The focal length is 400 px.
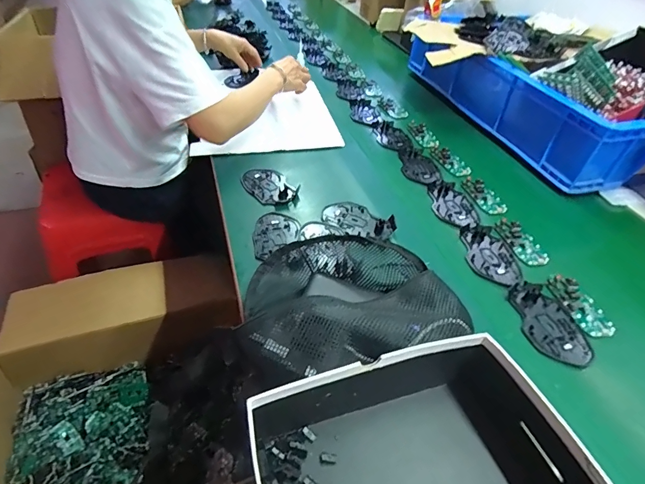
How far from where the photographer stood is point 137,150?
81.1 cm

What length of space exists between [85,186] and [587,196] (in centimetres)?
102.1

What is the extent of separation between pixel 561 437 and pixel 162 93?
2.244 feet

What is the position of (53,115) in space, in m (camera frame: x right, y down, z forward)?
(-0.718, -0.336, 0.979)

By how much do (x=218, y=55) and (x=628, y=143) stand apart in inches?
39.35

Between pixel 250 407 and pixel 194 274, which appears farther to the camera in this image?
pixel 194 274

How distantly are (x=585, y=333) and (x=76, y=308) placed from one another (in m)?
0.885

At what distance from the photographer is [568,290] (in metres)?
0.578

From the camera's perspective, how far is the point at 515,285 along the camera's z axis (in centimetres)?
57.8

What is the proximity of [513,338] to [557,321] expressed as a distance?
65 mm

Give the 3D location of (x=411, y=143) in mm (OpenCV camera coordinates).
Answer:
(183, -208, 838)

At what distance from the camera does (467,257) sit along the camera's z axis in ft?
2.027

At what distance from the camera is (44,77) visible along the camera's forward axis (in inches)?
42.73

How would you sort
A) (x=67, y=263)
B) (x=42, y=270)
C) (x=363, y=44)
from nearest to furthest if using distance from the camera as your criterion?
(x=67, y=263)
(x=42, y=270)
(x=363, y=44)

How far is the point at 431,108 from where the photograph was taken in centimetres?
109.7

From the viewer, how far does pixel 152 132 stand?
0.790 meters

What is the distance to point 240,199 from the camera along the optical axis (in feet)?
2.181

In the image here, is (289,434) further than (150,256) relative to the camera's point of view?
No

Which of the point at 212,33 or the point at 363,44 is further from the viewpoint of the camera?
the point at 363,44

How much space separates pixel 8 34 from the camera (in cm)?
86.6

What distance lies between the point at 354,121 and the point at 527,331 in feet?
1.866

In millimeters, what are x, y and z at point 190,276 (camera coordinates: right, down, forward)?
(-314, 81, 924)

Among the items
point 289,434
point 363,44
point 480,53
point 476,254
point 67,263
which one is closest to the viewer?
point 289,434
